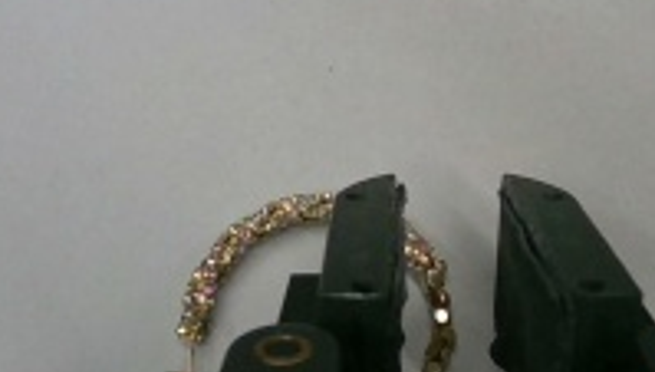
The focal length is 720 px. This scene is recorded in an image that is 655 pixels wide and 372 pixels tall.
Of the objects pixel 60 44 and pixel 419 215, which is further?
pixel 60 44

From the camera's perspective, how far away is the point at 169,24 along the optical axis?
15.3 cm

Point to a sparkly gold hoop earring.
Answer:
(255,241)

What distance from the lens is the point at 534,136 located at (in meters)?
0.126

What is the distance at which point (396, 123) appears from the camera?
0.434 feet

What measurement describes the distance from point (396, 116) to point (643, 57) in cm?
4.8

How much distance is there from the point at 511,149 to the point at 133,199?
70 mm

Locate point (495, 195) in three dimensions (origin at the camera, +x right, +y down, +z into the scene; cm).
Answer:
(2.9, 0.2, 12.2)

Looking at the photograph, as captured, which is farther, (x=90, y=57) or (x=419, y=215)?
(x=90, y=57)

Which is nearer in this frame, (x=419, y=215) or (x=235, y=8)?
(x=419, y=215)

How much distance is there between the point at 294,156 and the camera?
13.3cm

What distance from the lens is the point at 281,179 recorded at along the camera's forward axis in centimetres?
13.1

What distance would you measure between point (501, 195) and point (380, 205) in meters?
0.018

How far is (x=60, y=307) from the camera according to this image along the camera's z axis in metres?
0.127

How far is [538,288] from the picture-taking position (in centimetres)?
7.9

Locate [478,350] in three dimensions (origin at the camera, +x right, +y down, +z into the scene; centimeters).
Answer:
(2.4, 2.6, 11.0)

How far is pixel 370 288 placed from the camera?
73mm

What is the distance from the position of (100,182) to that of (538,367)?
9.1 cm
